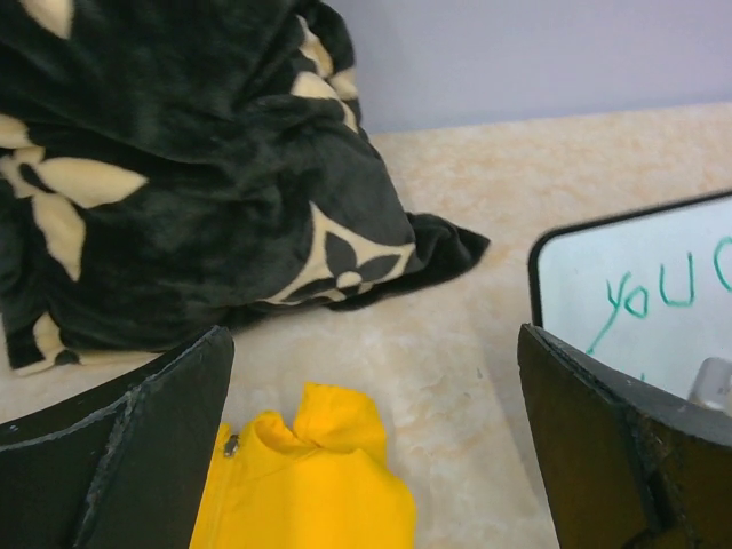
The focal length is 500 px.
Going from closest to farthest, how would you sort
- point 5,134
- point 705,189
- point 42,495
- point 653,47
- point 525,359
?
point 42,495 → point 525,359 → point 5,134 → point 705,189 → point 653,47

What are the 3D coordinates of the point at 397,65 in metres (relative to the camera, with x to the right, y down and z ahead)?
(0.041, -0.274, 0.647)

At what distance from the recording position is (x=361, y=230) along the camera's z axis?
1.480 ft

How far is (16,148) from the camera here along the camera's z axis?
36.8 cm

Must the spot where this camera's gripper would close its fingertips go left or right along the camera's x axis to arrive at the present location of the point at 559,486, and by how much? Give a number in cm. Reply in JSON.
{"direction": "right", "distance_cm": 4.3}

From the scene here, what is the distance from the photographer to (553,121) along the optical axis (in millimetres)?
716

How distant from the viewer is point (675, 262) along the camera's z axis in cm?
32.0

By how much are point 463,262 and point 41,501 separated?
19.27 inches

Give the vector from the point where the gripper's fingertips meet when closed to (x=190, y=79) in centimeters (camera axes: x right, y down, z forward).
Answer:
(-12.0, -15.0, 18.2)

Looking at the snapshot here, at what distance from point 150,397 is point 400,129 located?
665 millimetres

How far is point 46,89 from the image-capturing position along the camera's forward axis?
0.327 metres

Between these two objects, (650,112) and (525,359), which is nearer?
(525,359)

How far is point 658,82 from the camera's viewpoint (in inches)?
28.15

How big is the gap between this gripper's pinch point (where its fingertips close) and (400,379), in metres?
0.313

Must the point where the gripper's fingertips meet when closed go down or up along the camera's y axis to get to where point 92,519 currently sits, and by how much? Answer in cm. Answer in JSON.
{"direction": "down", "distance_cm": 1.9}

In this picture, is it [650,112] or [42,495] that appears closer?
[42,495]

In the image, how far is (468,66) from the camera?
66.0 centimetres

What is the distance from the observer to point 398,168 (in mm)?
651

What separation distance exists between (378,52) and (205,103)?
35.7cm

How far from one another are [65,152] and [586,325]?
38.1 centimetres

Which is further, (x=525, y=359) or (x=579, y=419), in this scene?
(x=525, y=359)

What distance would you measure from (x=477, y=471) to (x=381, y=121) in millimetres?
490

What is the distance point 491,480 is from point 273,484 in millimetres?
175

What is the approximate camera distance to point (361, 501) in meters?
0.321

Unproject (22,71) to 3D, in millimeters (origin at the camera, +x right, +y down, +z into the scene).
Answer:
(-228, -135, 328)

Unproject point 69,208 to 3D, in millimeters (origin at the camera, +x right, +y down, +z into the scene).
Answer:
(-228, -51, 380)

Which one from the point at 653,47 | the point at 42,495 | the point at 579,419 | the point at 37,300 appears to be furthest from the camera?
the point at 653,47
